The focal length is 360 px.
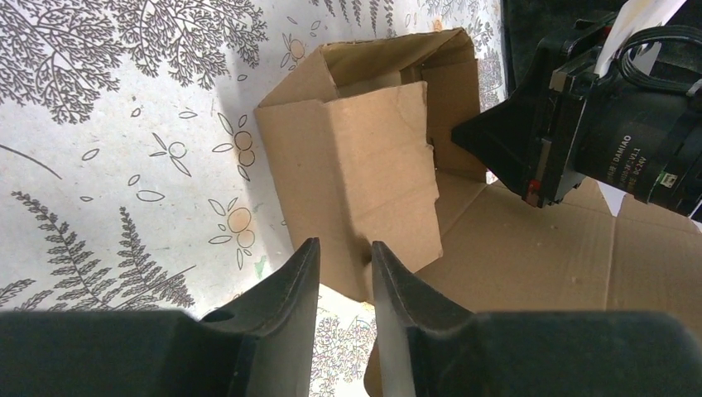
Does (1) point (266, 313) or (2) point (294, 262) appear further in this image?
(2) point (294, 262)

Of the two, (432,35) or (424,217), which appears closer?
(424,217)

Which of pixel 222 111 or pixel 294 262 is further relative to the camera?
pixel 222 111

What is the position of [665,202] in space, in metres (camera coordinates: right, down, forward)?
(0.150, 0.000, 0.168)

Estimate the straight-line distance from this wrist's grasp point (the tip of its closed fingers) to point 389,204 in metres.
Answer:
0.027

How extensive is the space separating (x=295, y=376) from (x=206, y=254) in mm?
83

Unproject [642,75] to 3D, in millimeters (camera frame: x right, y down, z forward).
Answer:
(140, -61, 170)

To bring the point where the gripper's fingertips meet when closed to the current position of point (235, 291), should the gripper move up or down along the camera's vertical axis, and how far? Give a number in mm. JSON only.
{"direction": "down", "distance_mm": 23}

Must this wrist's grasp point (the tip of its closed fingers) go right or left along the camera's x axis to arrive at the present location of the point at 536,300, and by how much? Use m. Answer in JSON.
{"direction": "right", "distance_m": 0.093}

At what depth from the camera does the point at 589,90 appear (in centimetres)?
16.1

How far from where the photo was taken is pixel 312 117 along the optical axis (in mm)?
138

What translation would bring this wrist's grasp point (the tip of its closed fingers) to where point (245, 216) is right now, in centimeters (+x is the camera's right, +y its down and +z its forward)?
(-4.9, -1.2, 1.9)

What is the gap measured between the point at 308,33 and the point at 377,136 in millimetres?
87

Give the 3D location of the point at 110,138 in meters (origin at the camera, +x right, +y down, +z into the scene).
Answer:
(-0.084, -0.022, 0.122)

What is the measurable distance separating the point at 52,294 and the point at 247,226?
0.076 m

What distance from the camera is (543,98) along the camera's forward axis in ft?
0.611

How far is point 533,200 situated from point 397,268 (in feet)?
0.495

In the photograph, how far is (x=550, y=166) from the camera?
197 mm

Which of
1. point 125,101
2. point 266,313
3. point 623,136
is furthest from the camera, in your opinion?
point 623,136

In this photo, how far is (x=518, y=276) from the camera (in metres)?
0.191

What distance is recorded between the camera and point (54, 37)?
0.356ft

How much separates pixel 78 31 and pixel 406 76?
0.211 metres

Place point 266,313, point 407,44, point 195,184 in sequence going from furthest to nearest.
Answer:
point 407,44 → point 195,184 → point 266,313

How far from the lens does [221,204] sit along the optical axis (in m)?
0.157

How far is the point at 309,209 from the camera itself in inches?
6.50

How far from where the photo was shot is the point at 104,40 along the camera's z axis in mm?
119

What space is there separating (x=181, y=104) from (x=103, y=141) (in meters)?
0.032
